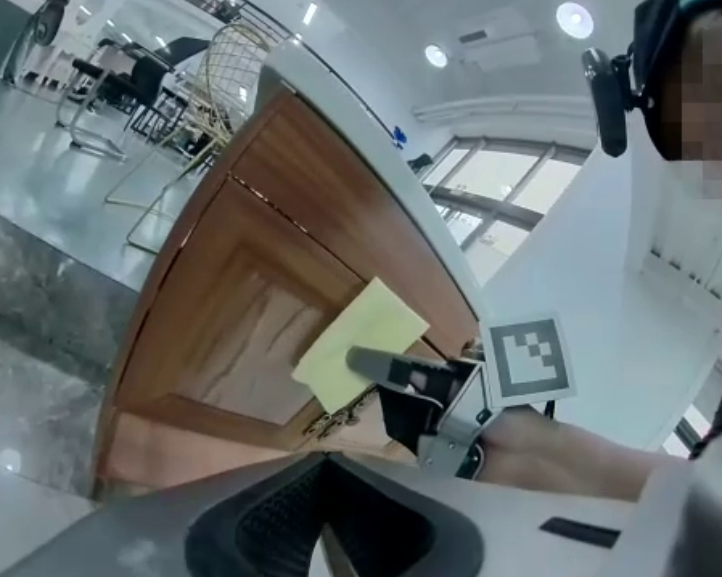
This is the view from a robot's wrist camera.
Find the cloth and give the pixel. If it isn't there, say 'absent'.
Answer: 354,338
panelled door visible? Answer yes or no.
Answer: Yes.
